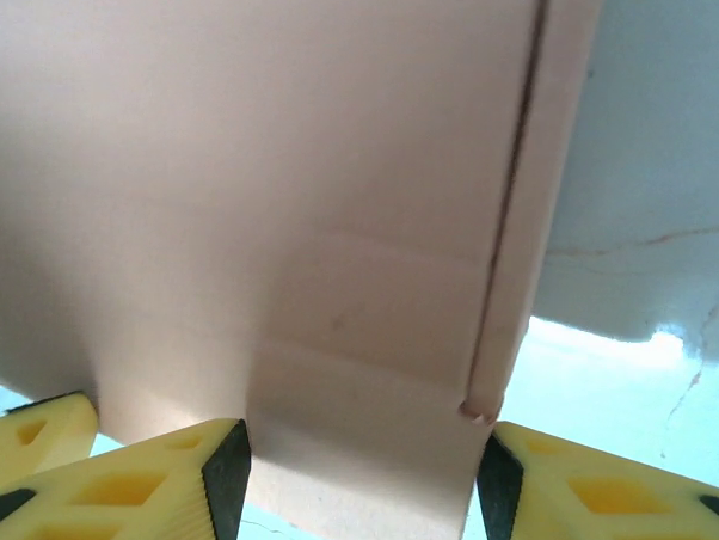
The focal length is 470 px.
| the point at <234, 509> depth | 8.6 cm |
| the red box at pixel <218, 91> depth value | not visible |
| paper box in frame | true |
